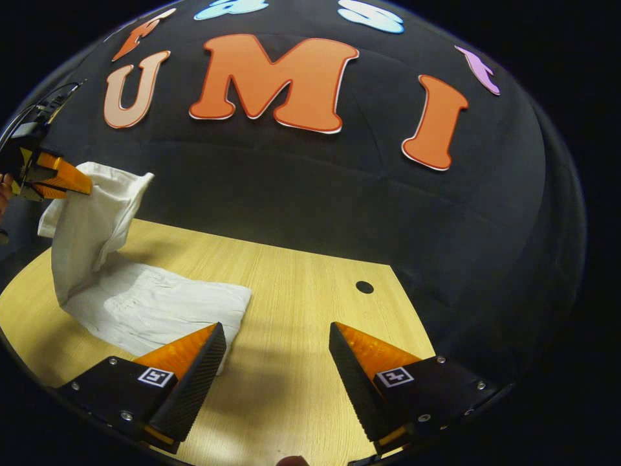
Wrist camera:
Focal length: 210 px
1. Estimate how far from the lens the spot at column 183, row 158 is.
0.319 meters or so.
2. Locate the table and estimate the distance from the camera (m). If something is missing from the image, reply 'n/a'.
column 300, row 310, 0.291 meters
3. Depth estimate for the spot at column 178, row 280, please.
It's roughly 0.248 meters from the lens.
